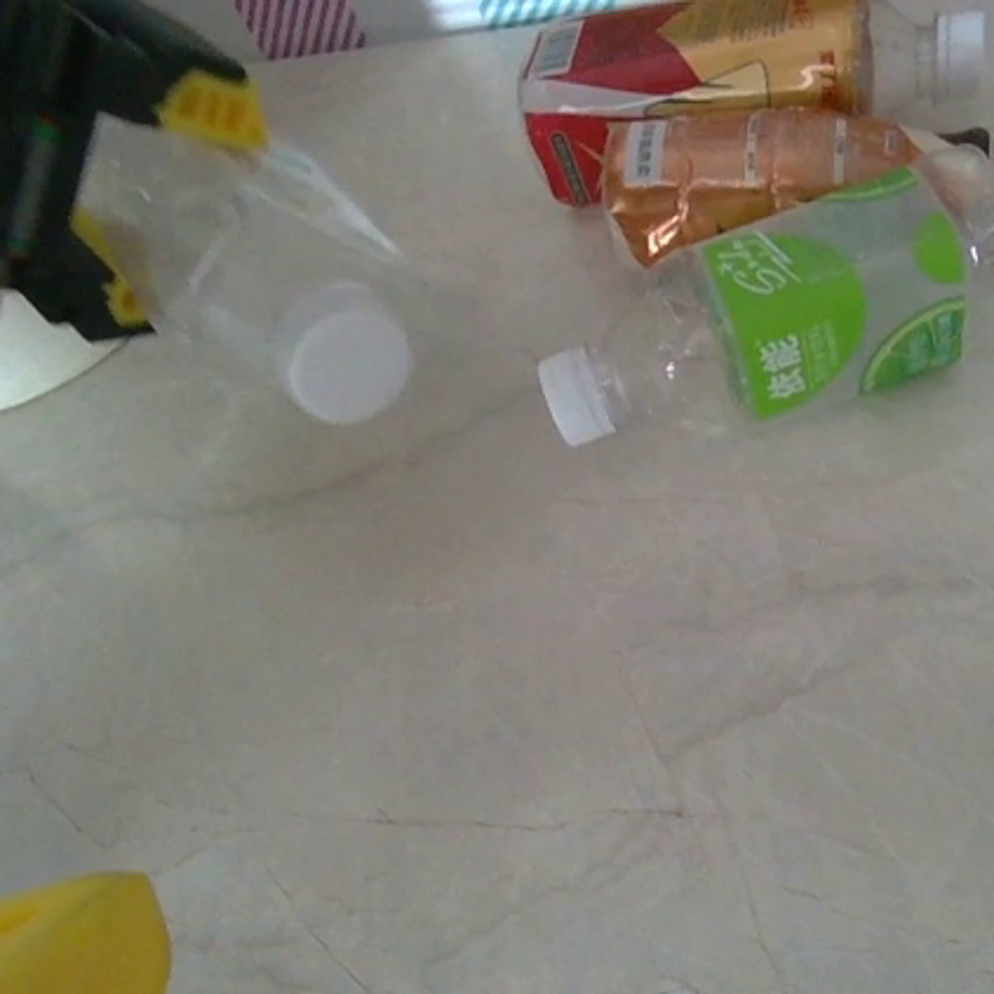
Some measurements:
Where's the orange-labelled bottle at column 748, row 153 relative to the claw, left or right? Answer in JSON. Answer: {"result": "right"}
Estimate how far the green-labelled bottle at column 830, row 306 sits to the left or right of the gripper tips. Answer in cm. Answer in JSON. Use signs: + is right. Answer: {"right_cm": 6.6}
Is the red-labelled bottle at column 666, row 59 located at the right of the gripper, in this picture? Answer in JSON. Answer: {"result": true}
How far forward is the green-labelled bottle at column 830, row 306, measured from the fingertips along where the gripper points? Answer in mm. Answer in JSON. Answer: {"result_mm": 223}
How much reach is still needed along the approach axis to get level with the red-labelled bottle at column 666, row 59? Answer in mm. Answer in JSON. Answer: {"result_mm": 345}
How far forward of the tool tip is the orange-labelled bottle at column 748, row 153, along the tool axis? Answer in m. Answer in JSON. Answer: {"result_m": 0.290}
